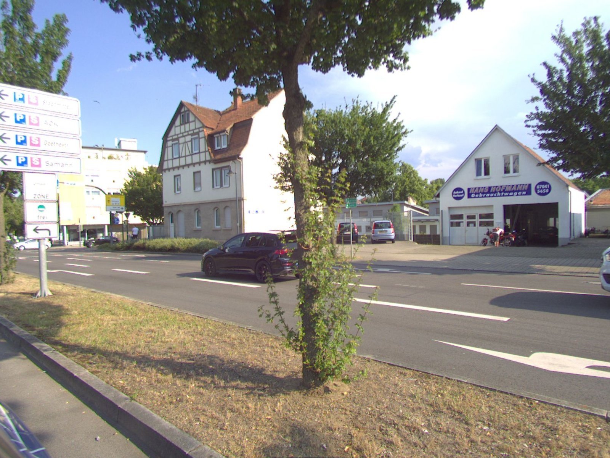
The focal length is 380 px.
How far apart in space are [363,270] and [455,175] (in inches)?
677

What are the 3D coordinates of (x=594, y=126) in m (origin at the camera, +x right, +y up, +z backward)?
(8.68, 2.99, -11.31)

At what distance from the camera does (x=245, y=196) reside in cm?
2741

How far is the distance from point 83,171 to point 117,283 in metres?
3.84

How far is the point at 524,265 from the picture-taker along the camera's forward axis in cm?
1363

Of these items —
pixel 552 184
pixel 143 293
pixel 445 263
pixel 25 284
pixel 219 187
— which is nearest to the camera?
pixel 143 293

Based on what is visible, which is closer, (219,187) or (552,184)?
(552,184)

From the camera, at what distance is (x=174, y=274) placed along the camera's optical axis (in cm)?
1409

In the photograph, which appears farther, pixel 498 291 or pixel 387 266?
pixel 387 266

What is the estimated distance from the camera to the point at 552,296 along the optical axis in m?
7.81

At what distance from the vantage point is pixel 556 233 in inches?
1108

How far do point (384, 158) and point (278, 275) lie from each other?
9.01 meters

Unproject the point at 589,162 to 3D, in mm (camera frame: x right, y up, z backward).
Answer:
(8908, 2010, -11837)

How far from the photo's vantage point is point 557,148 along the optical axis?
1218 centimetres

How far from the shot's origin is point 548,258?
1518 centimetres

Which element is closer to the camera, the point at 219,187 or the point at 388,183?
the point at 388,183

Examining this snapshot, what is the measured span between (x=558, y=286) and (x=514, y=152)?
1875 cm

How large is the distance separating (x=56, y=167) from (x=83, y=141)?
2.71ft

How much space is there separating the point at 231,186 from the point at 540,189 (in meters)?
20.8

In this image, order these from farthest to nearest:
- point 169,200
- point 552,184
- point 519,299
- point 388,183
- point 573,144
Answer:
point 169,200 > point 552,184 > point 388,183 > point 573,144 > point 519,299

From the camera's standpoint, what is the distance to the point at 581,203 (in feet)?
97.1

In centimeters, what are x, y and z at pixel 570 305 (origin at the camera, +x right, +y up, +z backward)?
(484, -136, -689)

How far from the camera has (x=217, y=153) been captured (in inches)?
1150
